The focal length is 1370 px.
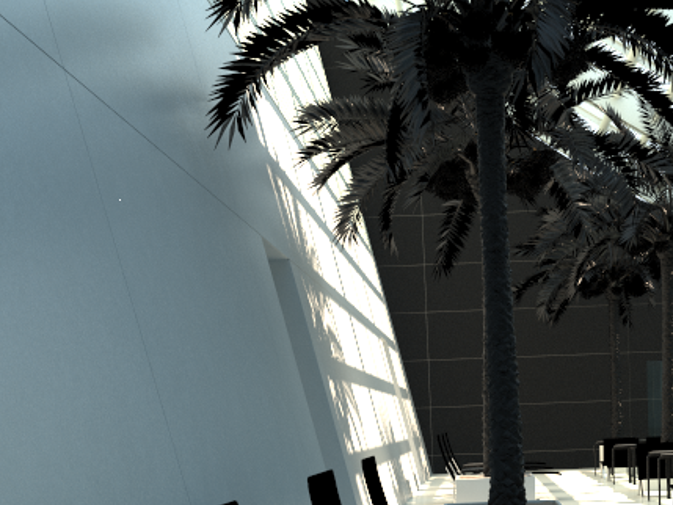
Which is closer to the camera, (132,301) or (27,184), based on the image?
(27,184)

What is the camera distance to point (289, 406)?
12170mm

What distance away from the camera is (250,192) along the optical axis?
1393 centimetres

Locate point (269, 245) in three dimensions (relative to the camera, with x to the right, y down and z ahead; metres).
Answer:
(-0.67, -0.05, 14.48)

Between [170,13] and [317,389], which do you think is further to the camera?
[317,389]

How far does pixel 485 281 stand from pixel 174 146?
289cm

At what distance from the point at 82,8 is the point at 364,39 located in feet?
29.7

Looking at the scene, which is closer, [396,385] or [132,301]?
[132,301]

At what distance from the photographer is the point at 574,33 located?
1161 centimetres

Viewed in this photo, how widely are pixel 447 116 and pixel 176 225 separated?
7862mm

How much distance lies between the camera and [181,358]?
26.9 ft

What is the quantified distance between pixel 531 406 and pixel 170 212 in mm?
27420

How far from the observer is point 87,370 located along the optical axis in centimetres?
613

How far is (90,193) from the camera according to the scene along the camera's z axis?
7262mm

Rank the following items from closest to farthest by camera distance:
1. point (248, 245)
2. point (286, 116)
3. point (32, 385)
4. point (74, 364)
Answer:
1. point (32, 385)
2. point (74, 364)
3. point (248, 245)
4. point (286, 116)

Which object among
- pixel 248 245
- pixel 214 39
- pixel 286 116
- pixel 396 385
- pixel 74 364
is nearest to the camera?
pixel 74 364

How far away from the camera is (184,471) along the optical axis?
24.1 feet

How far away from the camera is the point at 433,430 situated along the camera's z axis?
118 ft

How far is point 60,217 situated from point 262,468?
3.74m

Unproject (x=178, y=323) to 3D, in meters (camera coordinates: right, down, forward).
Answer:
(-0.94, 0.43, 8.43)

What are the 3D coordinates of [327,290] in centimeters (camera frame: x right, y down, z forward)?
(-13, 54, 1943)

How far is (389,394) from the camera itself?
2702cm

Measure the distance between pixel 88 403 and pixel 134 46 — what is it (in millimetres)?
4356
